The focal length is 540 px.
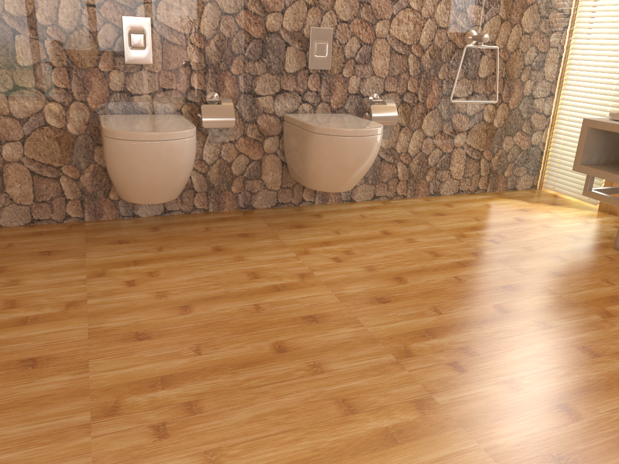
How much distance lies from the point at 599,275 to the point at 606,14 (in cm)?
171

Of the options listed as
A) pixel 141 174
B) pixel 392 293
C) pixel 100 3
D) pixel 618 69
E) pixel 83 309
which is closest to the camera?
pixel 83 309

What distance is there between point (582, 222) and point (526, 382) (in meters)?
1.77

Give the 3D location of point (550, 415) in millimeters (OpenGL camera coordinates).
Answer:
(611, -467, -1360)

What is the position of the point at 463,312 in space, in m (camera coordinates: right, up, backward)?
(0.54, -0.28, -1.87)

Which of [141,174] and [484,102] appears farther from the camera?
[484,102]

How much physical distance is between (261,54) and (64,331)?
5.26 feet

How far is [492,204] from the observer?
3.20 meters

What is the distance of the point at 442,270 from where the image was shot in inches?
87.0

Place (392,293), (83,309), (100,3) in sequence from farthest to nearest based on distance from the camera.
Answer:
(100,3)
(392,293)
(83,309)

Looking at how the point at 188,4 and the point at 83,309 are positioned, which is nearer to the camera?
the point at 83,309

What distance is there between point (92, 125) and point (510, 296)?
193 centimetres

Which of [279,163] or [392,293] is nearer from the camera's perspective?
[392,293]

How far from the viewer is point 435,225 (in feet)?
9.08

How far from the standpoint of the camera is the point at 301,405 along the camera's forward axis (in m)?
1.35

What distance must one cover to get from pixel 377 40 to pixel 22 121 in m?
1.75

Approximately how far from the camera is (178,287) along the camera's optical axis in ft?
6.40

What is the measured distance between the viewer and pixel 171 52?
8.03 ft

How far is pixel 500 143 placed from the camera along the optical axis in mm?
3332

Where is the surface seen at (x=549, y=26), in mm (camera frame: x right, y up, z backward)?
(1421, 1220, -3178)

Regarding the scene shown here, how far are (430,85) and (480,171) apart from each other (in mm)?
679

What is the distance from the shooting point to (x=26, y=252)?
2189 millimetres

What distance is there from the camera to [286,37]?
2621mm
